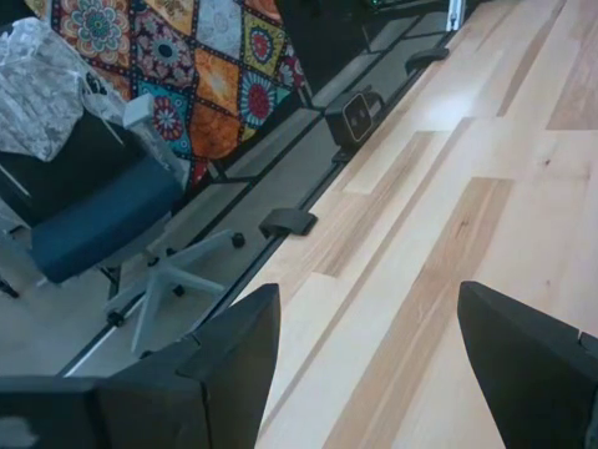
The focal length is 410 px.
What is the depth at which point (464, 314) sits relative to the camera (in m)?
0.100

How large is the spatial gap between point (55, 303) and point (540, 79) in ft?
8.201

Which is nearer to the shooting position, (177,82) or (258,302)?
(258,302)

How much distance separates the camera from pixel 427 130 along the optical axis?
438 millimetres

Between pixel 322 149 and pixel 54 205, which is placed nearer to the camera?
pixel 54 205

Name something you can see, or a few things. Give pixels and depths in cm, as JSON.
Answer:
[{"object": "patterned cloth", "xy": [208, 62], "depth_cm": 235.9}, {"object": "office chair", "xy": [70, 198], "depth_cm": 166.7}]

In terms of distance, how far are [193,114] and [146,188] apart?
95.3 centimetres

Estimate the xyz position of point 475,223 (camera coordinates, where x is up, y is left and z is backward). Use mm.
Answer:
(0, -139, -308)

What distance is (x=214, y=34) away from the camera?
236.9 cm

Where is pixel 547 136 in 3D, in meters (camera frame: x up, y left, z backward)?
(0.080, -0.227, -0.351)

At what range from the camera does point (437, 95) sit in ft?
1.605

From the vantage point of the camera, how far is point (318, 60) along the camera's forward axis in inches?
122.33

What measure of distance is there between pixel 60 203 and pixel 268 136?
55.96 inches

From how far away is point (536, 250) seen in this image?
268 mm

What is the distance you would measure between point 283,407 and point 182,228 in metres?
2.243

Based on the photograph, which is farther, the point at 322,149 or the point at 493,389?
the point at 322,149

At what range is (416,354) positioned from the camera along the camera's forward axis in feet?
0.814

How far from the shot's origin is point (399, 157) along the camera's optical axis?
420 mm
